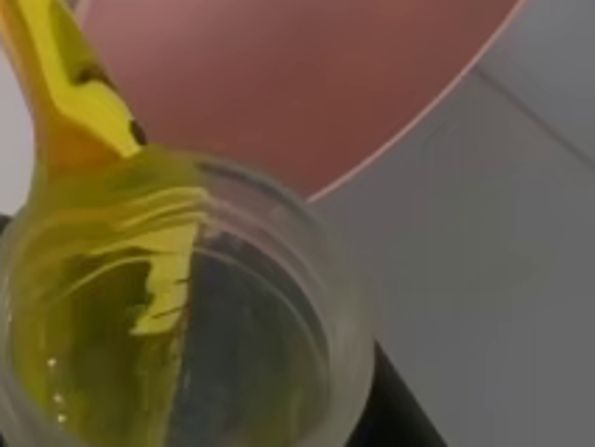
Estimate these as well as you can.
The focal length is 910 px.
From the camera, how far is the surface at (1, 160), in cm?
29.1 centimetres
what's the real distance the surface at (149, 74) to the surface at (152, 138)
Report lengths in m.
0.020 metres
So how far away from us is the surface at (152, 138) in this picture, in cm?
26.1 centimetres
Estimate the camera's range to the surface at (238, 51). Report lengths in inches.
11.1 inches
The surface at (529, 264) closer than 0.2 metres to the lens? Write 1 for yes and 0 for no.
0
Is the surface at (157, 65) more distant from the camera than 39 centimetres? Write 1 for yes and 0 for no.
0
